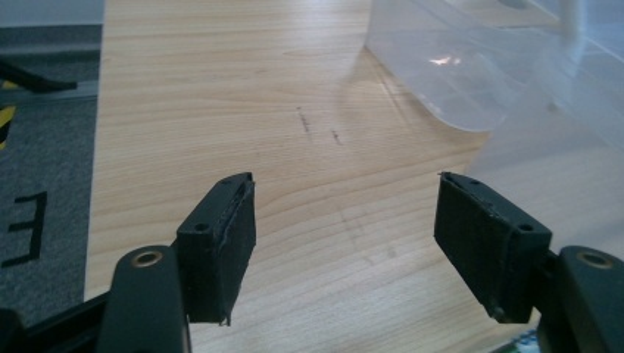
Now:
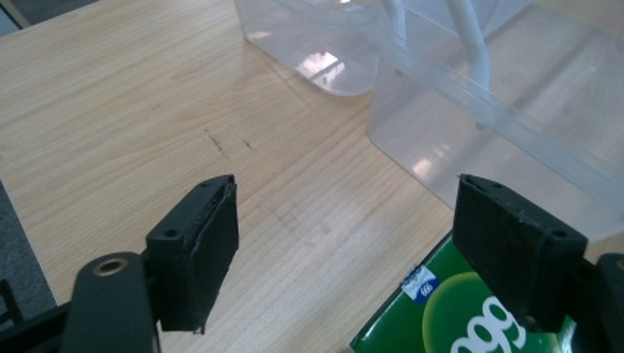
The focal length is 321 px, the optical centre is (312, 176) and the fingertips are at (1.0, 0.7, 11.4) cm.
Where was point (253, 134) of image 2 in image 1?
[344, 129]
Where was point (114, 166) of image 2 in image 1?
[200, 105]
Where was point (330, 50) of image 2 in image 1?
[451, 83]
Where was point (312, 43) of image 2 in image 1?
[435, 71]
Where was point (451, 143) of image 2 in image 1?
[591, 211]
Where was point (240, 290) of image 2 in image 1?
[273, 276]
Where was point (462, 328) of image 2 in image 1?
out of view
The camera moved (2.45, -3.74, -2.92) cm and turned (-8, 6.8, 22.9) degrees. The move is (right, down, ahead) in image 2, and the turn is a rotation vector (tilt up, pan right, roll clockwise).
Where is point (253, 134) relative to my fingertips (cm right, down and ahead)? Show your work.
Match in image 1: (344, 129)
Lens distortion: small
Corrected for the turn = (344, 129) rotated by (8, -6.8, -22.9) degrees = (277, 82)
Shift in y = 82 − 134 = -52 px
Pixels from centre = 82 − 176 = -94 px
Depth = (focal length × move down − pixels from centre × move ahead) / shift = (321 × (-3.74) − (-94) × (-2.92)) / (-52) = (-1200.54 − 274.48) / (-52) = -1475.02 / (-52) = 28.4 cm
Right of the camera = (x − centre x) × depth / focal length = (253 − 312) × 28.4 / 321 = -5.2 cm
Down from the camera = (y − centre y) × depth / focal length = (134 − 176) × 28.4 / 321 = -3.7 cm
Offset = (right, down, depth) − fingertips = (-5.2, -3.7, 28.4) − (1.0, 0.7, 11.4) = (-6.2, -4.4, 17.0) cm
Would the fingertips close on that exact spot? no
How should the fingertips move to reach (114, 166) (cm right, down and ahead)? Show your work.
Match in image 1: (200, 105)
Lens distortion: small
Corrected for the turn = (200, 105) rotated by (8, -6.8, -22.9) degrees = (121, 115)
Shift in y = 115 − 166 = -51 px
Pixels from centre = 115 − 176 = -61 px
Depth = (focal length × move down − pixels from centre × move ahead) / shift = (321 × (-3.74) − (-61) × (-2.92)) / (-51) = (-1200.54 − 178.12) / (-51) = -1378.66 / (-51) = 27.0 cm
Right of the camera ≈ -16.8 cm
Down from the camera ≈ -0.8 cm
Offset = (right, down, depth) − fingertips = (-16.8, -0.8, 27.0) − (1.0, 0.7, 11.4) = (-17.8, -1.5, 15.6) cm
Would the fingertips close on that exact spot? no
